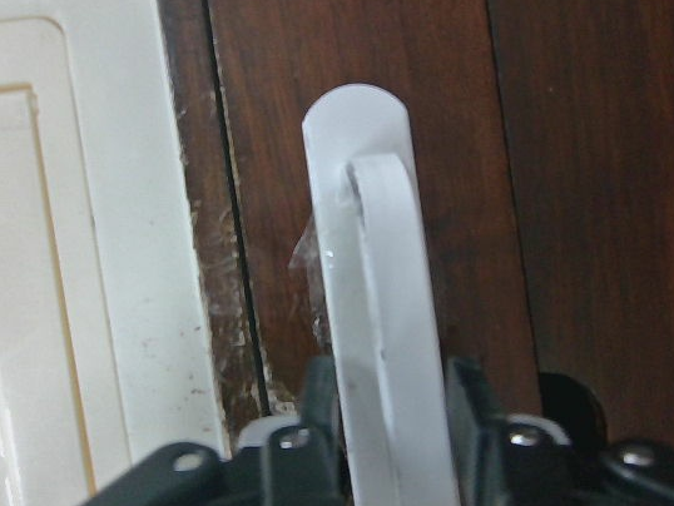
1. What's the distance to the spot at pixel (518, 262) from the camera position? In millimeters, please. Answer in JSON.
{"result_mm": 171}
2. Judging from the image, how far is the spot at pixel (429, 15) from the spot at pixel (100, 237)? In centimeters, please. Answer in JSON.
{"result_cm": 11.3}
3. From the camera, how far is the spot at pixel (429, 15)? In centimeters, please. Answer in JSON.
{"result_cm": 16.6}
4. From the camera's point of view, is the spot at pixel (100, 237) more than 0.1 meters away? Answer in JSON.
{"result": true}
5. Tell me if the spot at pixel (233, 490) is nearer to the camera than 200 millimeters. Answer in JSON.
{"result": true}
